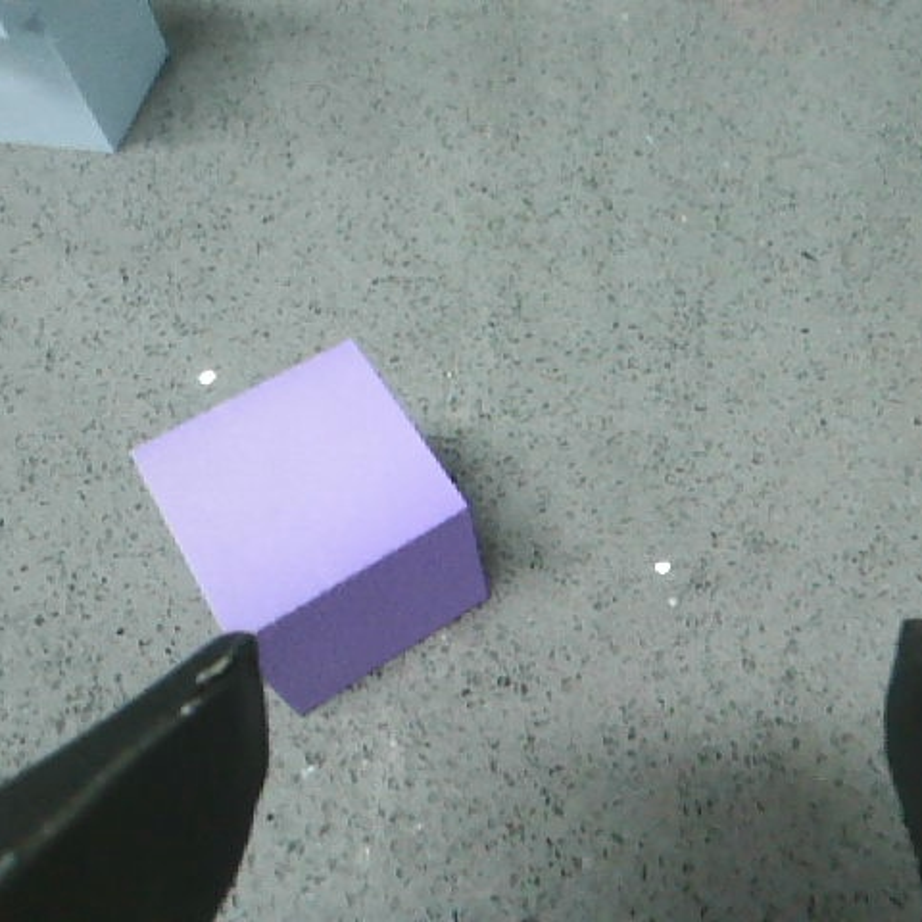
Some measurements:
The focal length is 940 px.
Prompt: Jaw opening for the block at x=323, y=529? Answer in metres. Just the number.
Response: 0.061

